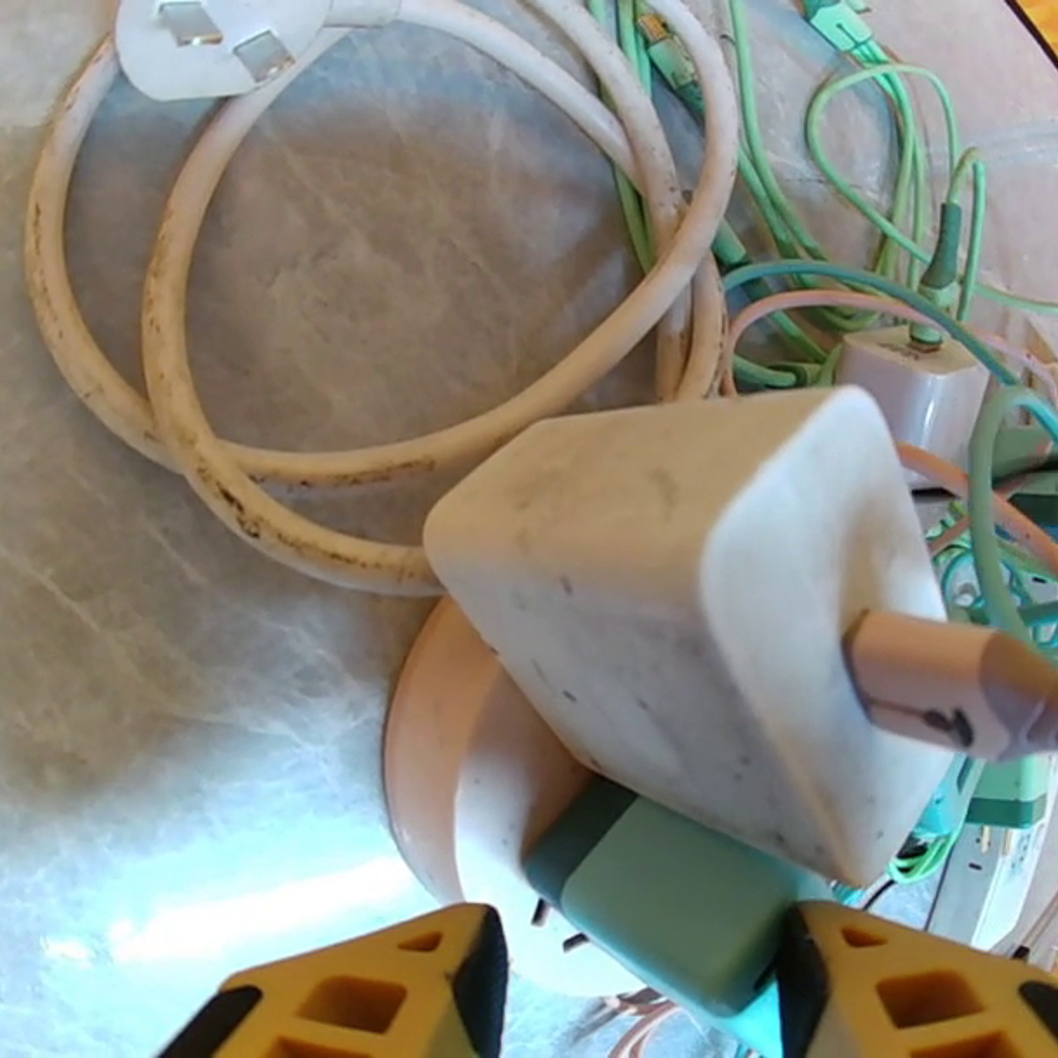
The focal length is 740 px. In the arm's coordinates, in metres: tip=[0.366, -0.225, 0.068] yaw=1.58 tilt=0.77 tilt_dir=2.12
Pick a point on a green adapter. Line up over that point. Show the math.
Green adapter: at (672, 895)
Where the gripper would land: (642, 916)
Error right in the image ≈ 0.004 m
Error up in the image ≈ 0.003 m
Image right, in the arm's axes = (cos(yaw), sin(yaw)) = (cos(1.58), sin(1.58)) = (-0.009, 1.000)
Image up, in the arm's axes = (-sin(yaw), cos(yaw)) = (-1.000, -0.009)
Move = error right × image right + error up × image up = 0.004 × (-0.009, 1.000) + 0.003 × (-1.000, -0.009) = (-0.003, 0.004) m
Goal = tip + move = (0.366, -0.225) + (-0.003, 0.004) = (0.363, -0.221) m
Length of the move = √((-0.003)² + 0.004²) = 0.005 m
Lined up before the move (within 0.02 m)? 0.005 < 0.02, so yes
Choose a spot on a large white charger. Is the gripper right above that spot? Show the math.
Large white charger: at (672, 609)
Where the gripper would land: (642, 916)
Error right in the image ≈ -0.016 m, after correcting for the viewing angle (in raw pixels, the point is right of the landing spot)
Error up in the image ≈ 0.047 m
Image right, in the arm's axes = (cos(yaw), sin(yaw)) = (cos(1.58), sin(1.58)) = (-0.009, 1.000)
Image up, in the arm's axes = (-sin(yaw), cos(yaw)) = (-1.000, -0.009)
Move = error right × image right + error up × image up = -0.016 × (-0.009, 1.000) + 0.047 × (-1.000, -0.009) = (-0.047, -0.016) m
Goal = tip + move = (0.366, -0.225) + (-0.047, -0.016) = (0.319, -0.241) m
Length of the move = √((-0.047)² + (-0.016)²) = 0.050 m
Lined up (within 0.02 m)? 0.050 ≥ 0.02, so no
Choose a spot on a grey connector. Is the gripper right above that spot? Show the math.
Grey connector: at (966, 688)
Where the gripper would land: (642, 916)
Error right in the image ≈ 0.004 m
Error up in the image ≈ 0.040 m
Image right, in the arm's axes = (cos(yaw), sin(yaw)) = (cos(1.58), sin(1.58)) = (-0.009, 1.000)
Image up, in the arm's axes = (-sin(yaw), cos(yaw)) = (-1.000, -0.009)
Move = error right × image right + error up × image up = 0.004 × (-0.009, 1.000) + 0.040 × (-1.000, -0.009) = (-0.040, 0.004) m
Goal = tip + move = (0.366, -0.225) + (-0.040, 0.004) = (0.326, -0.221) m
Length of the move = √((-0.040)² + 0.004²) = 0.040 m
Lined up (within 0.02 m)? 0.040 ≥ 0.02, so no
